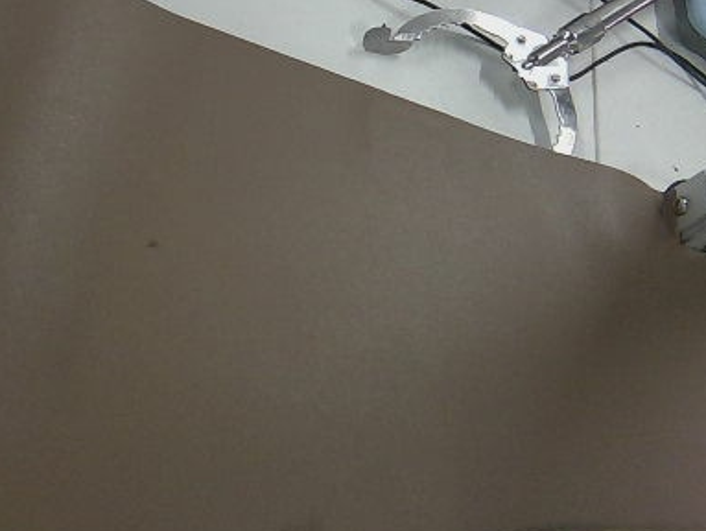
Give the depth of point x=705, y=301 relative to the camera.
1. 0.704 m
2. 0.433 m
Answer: 2
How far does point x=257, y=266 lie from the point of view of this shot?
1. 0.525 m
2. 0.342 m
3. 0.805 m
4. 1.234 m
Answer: 2
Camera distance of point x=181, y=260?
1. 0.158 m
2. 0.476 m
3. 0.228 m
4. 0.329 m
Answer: 4
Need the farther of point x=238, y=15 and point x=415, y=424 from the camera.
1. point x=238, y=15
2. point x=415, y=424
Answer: 1
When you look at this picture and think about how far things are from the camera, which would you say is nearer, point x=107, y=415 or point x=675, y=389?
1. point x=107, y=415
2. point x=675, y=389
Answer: 1
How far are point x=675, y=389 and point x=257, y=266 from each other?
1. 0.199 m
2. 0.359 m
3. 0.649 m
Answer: 1
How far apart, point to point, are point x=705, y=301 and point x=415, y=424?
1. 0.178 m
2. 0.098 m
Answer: 1
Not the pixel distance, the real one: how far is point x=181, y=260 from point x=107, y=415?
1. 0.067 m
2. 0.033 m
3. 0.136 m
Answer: 1
